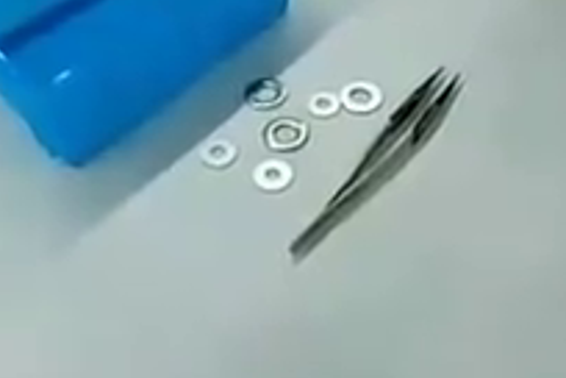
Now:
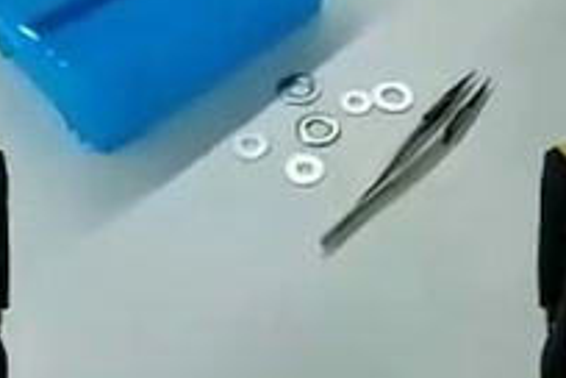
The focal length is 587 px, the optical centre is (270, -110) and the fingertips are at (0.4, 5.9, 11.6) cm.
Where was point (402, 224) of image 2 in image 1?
[372, 227]
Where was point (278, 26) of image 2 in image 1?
[243, 30]
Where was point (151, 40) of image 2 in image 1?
[109, 54]
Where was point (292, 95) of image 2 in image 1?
[259, 100]
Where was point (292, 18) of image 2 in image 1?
[257, 21]
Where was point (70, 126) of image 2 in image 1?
[40, 142]
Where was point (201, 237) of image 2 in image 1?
[171, 247]
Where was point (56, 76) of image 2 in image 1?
[24, 92]
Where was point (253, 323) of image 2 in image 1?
[226, 331]
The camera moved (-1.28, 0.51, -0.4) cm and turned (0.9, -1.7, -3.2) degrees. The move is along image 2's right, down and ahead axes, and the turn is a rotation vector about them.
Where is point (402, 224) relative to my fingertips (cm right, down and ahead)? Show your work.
Same point in image 1: (372, 227)
Lens distortion: too large to triangulate
Depth: about 19.6 cm
Right of the camera: about 5.1 cm
Down from the camera: about 12.9 cm
From the fingertips = (right, down, depth) - fingertips = (5.1, 12.9, 19.6) - (0.4, 5.9, 11.6) = (4.7, 7.0, 8.0) cm
Between the fingers? no
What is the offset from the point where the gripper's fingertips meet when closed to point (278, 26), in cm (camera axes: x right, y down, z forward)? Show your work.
Same point in image 1: (243, 30)
Lens distortion: small
Without the rotation = (243, 30) rotated by (-0.9, 1.7, 3.2) degrees = (252, 38)
Parallax in x = 252 - 278 = -26 px
Pixels from centre = 252 - 270 = -18 px
Depth = (focal length * move right - pixels from centre * move ahead) / parallax = (587 * (-1.28) - (-18) * (-0.4)) / (-26) = (-751.36 - 7.2) / (-26) = -758.56 / (-26) = 29.2 cm
Right of the camera = (x - centre x) * depth / focal length = (278 - 270) * 29.2 / 587 = 0.4 cm
Down from the camera = (y - centre y) * depth / focal length = (26 - (-110)) * 29.2 / 587 = 6.8 cm
From the fingertips = (right, down, depth) - fingertips = (0.4, 6.8, 29.2) - (0.4, 5.9, 11.6) = (0.0, 0.9, 17.6) cm
Between the fingers? no
